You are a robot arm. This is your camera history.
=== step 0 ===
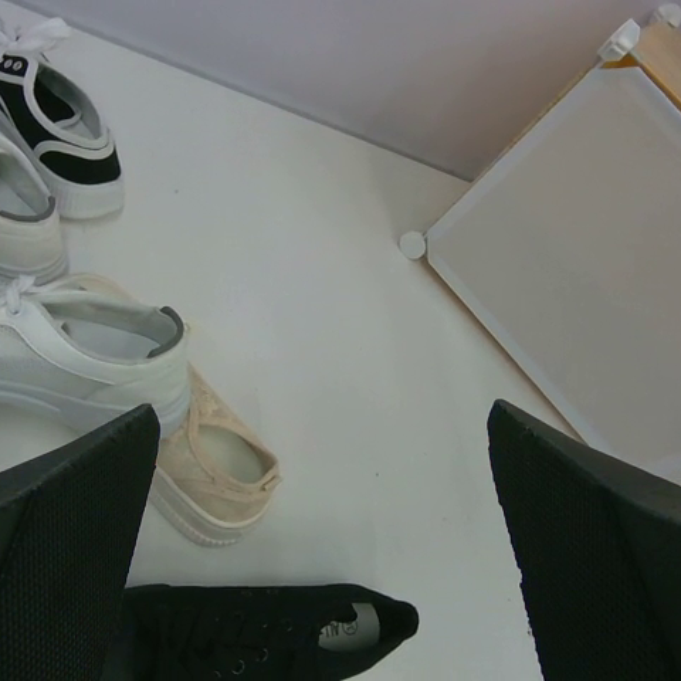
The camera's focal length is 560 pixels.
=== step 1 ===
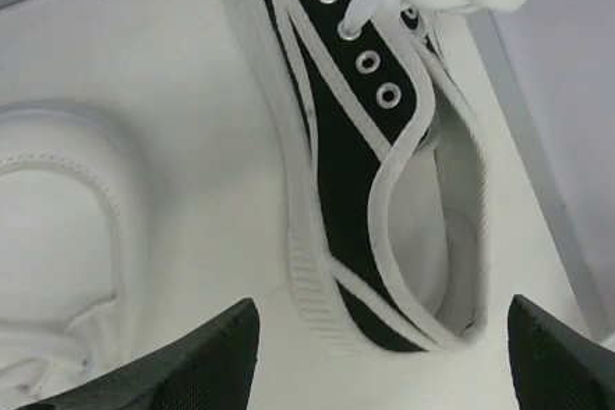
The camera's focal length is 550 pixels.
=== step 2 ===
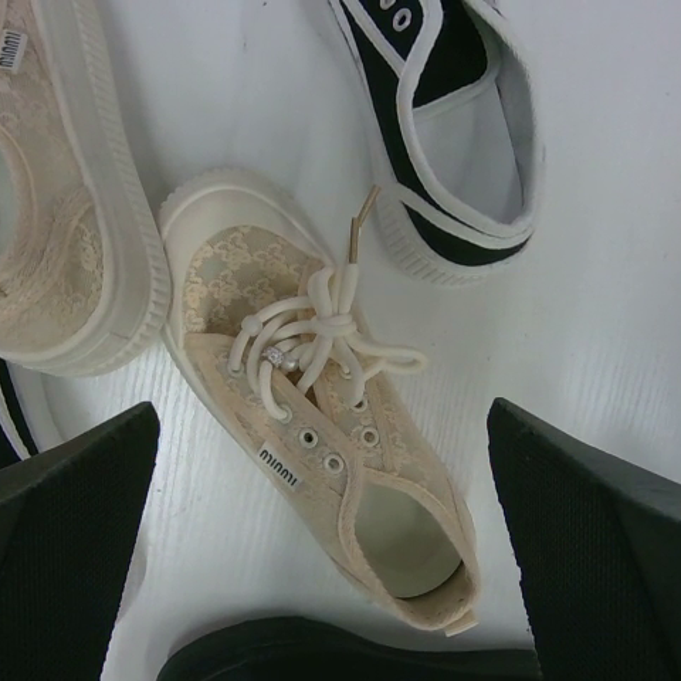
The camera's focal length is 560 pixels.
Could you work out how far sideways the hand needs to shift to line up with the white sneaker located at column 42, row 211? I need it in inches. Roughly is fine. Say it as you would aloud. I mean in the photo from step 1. Four inches left.
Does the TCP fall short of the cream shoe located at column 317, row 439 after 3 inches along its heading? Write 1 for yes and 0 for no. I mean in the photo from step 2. 0
